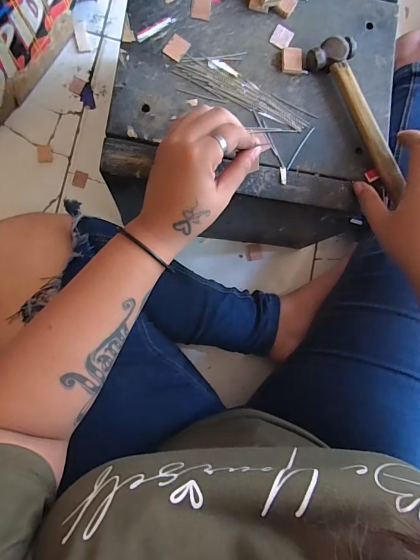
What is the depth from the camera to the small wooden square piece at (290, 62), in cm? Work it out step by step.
Opposite edges: (292, 47), (292, 74)
Actual span parallel to the image plane ≈ 2.8 cm
Apparent span = 74 - 47 = 27 px
Focal length ≈ 340 px
Distance = focal length × actual span / apparent span = 340 × 2.8 / 27 = 35.3 cm
